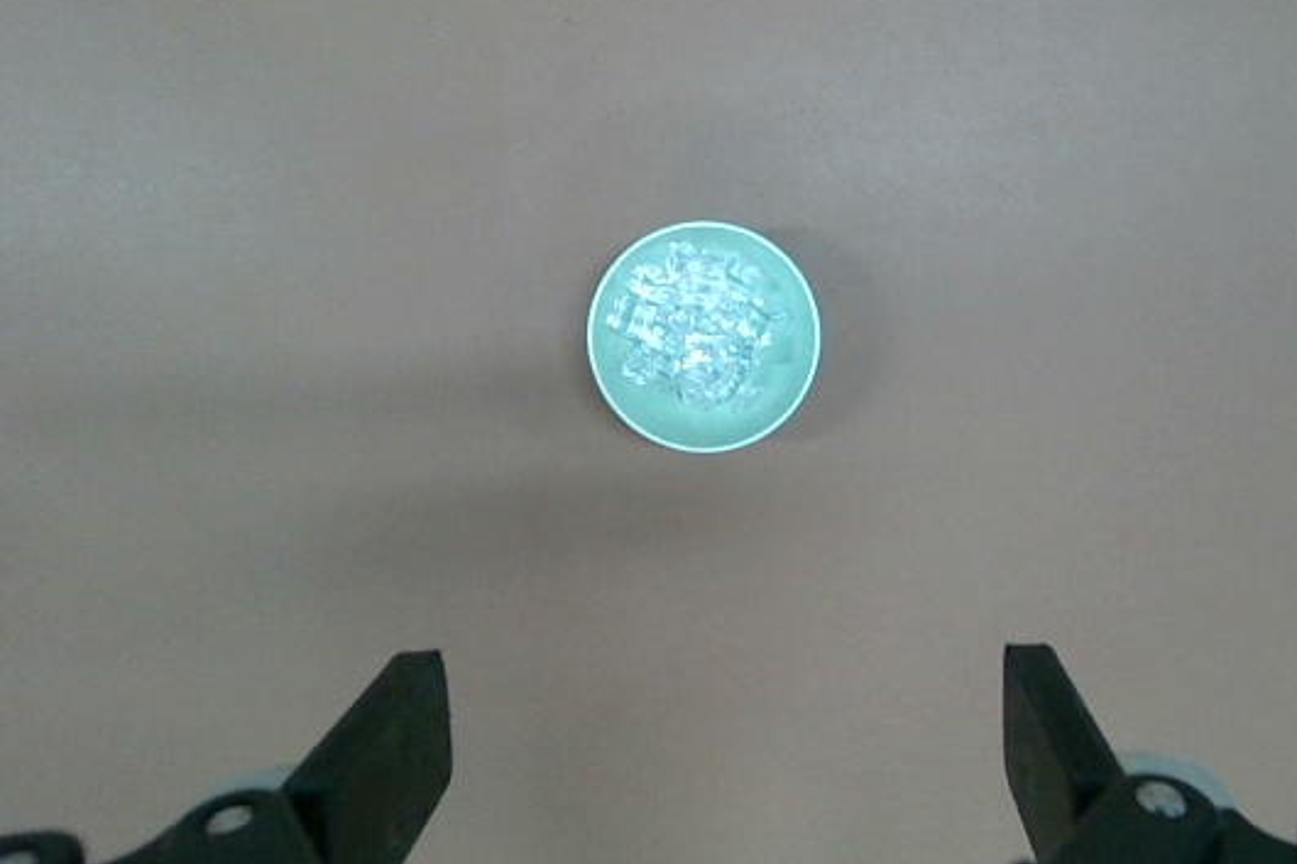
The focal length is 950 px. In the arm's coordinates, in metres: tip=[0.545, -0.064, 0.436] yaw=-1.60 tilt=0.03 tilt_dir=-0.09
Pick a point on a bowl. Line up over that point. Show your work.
Bowl: at (779, 375)
Going straight down, the gripper lands at: (763, 361)
Gap right in the image: about 0.010 m
Gap up in the image: about -0.009 m
Image right, in the arm's axes = (cos(yaw), sin(yaw)) = (cos(-1.60), sin(-1.60)) = (-0.029, -1.000)
Image up, in the arm's axes = (-sin(yaw), cos(yaw)) = (1.000, -0.029)
Move = gap right * image right + gap up * image up = 0.010 * (-0.029, -1.000) + (-0.009) * (1.000, -0.029) = (-0.009, -0.010) m
Target = tip + move = (0.545, -0.064) + (-0.009, -0.010) = (0.536, -0.074) m
Length of the move = sqrt((-0.009)^2 + (-0.010)^2) = 0.013 m
Lined up before the move (within 0.02 m)? 0.013 < 0.02, so yes
